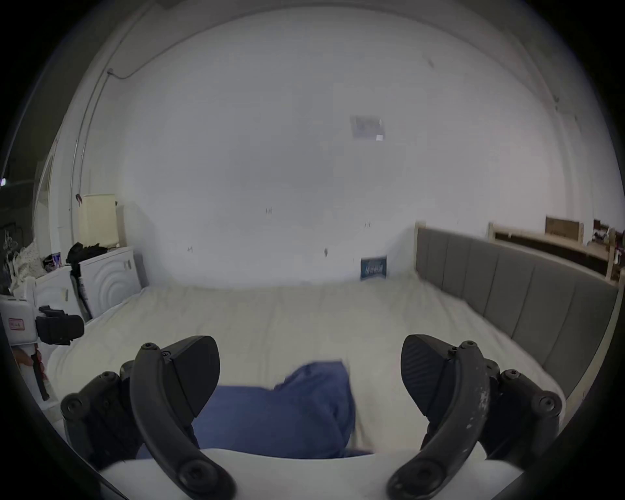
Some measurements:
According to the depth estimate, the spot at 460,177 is 1.039 m from the camera.
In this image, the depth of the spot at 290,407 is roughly 0.326 m.
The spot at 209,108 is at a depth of 0.960 m.
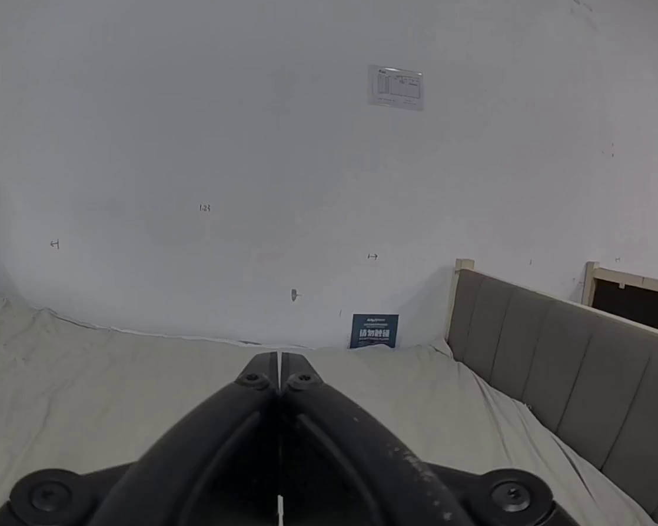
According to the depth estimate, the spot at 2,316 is 0.779 m from the camera.
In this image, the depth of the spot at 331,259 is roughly 1.198 m.
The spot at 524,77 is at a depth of 1.207 m.
